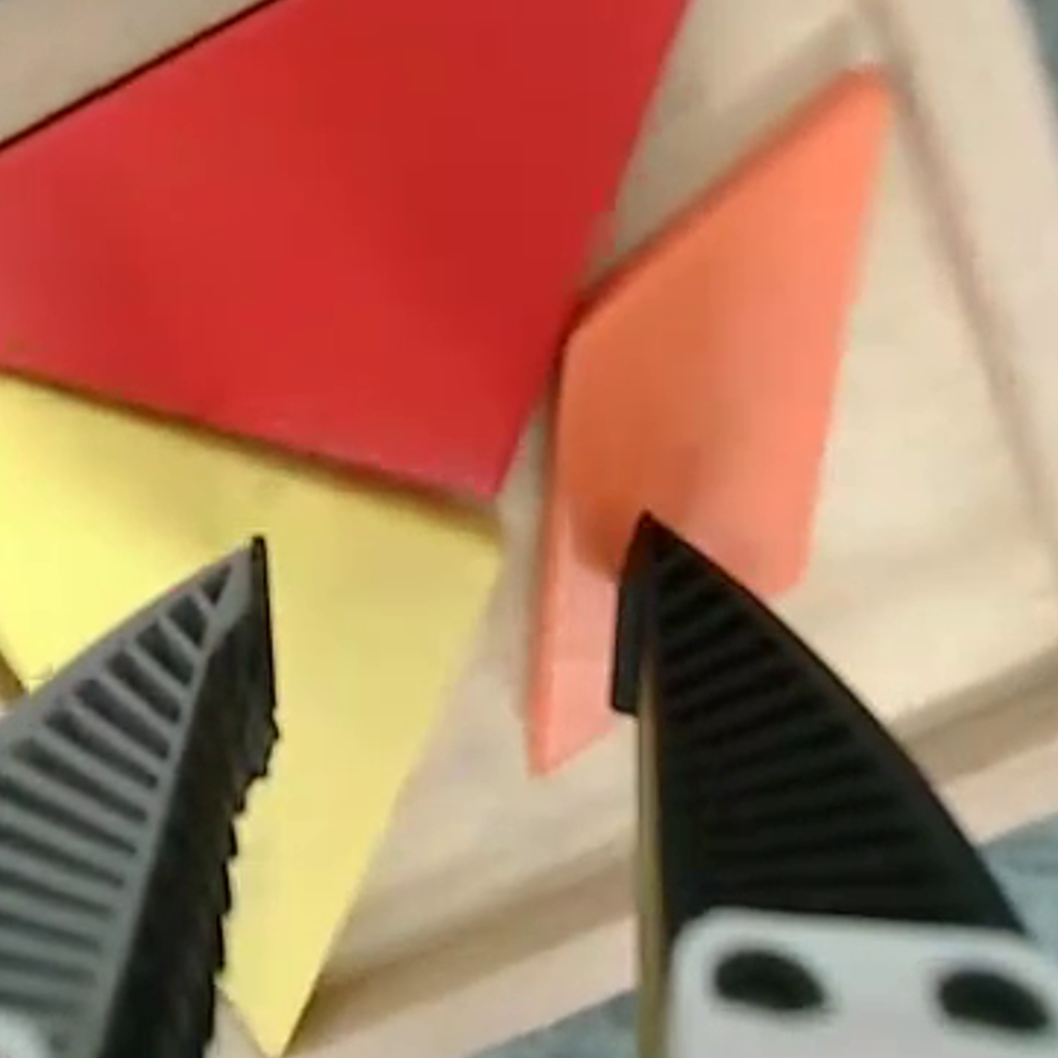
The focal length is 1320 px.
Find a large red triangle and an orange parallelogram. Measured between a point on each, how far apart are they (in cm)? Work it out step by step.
Large red triangle: pixel (341, 194), depth ≈ 11.6 cm
Orange parallelogram: pixel (722, 385), depth ≈ 12.5 cm
Gap in the image plane ≈ 3.9 cm
Depth gap = 12.5 − 11.6 = 0.9 cm
Distance = √(gap in the image plane² + depth gap²) = √(3.9² + 0.9²) = 4.0 cm
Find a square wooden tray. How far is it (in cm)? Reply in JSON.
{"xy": [1027, 104], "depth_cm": 11.6}
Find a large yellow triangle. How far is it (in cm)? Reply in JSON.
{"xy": [350, 649], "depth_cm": 13.3}
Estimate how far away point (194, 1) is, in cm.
11.1
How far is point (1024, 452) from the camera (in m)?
0.134
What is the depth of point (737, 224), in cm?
11.9
